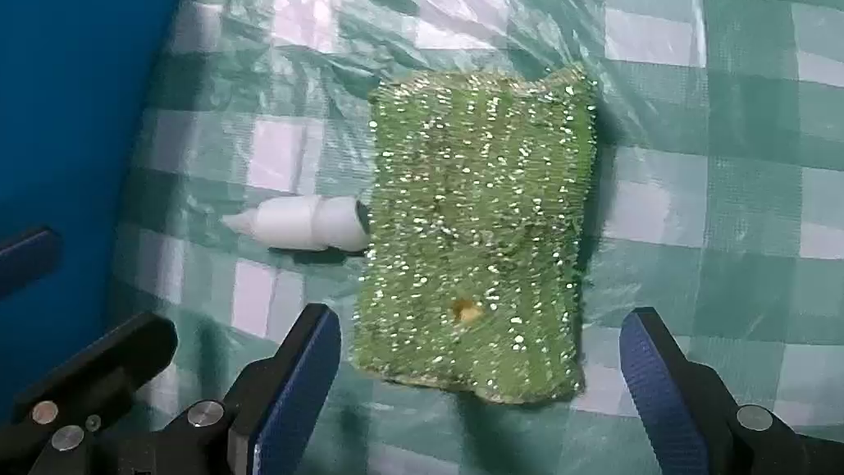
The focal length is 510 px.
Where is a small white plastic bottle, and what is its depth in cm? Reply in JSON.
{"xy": [303, 222], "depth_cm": 16.8}
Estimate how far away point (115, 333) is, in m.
0.101
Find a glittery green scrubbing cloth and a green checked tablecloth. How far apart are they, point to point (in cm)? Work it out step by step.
Glittery green scrubbing cloth: pixel (478, 235), depth ≈ 15.4 cm
Green checked tablecloth: pixel (785, 148), depth ≈ 14.5 cm
Gap in the image plane ≈ 10.5 cm
Depth gap = 15.4 - 14.5 = 0.9 cm
Total distance = √(gap in the image plane² + depth gap²) = √(10.5² + 0.9²) = 10.5 cm
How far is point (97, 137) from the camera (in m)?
0.194
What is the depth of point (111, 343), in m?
0.098
